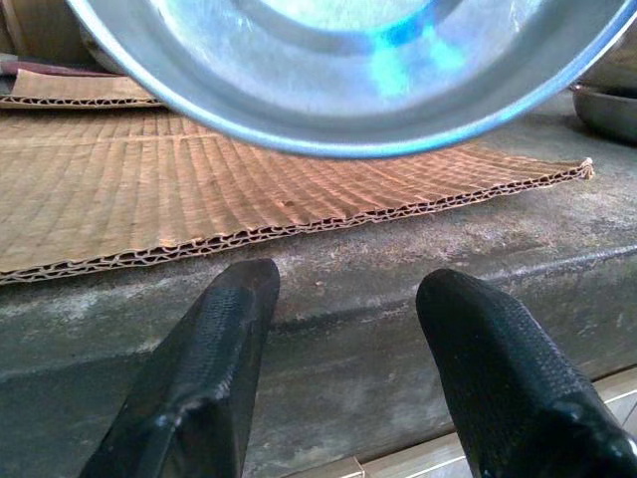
Can you tell if pixel column 504, row 442 is closer to the camera than pixel column 532, row 21? Answer in JSON. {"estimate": true}
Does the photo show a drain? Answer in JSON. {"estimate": false}
Please compare pixel column 487, row 169 and pixel column 3, row 203 and say which is nearer to the camera. Answer in JSON. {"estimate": "pixel column 3, row 203"}
Locate a plate with one point. Answer in JSON. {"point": [348, 70]}
